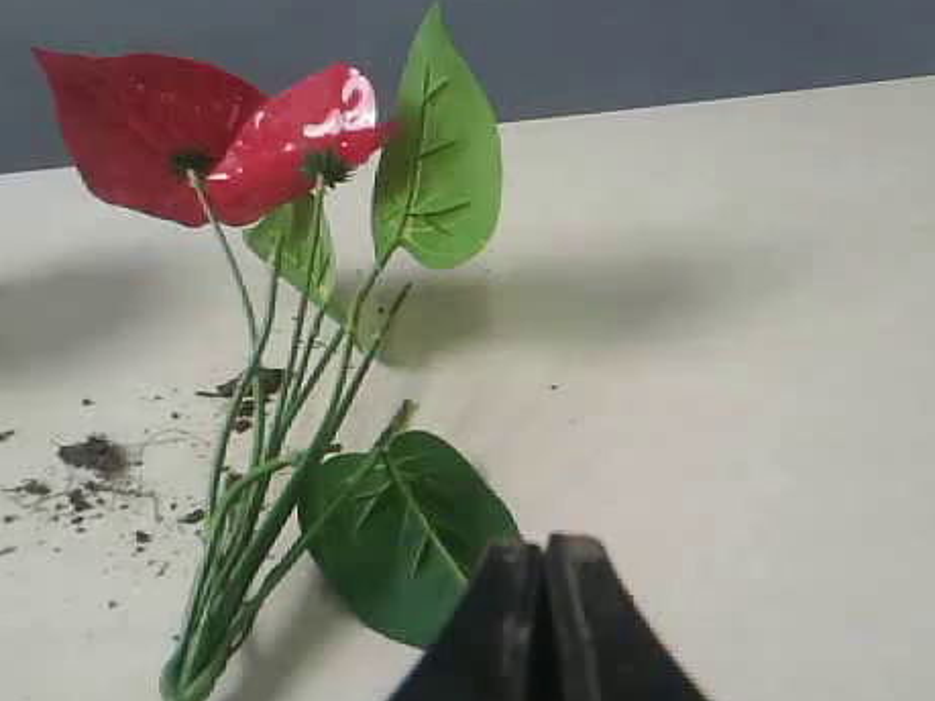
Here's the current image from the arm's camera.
> Sideways distance, fingertips to the flower, in cm?
left by 17.3 centimetres
